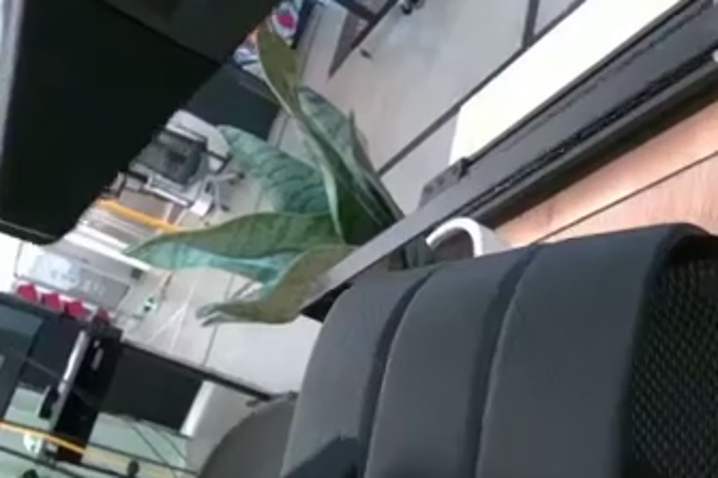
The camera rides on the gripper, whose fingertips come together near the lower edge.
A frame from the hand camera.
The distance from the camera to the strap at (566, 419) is 0.09 m.
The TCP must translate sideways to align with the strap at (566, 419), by 0.01 m to the right.
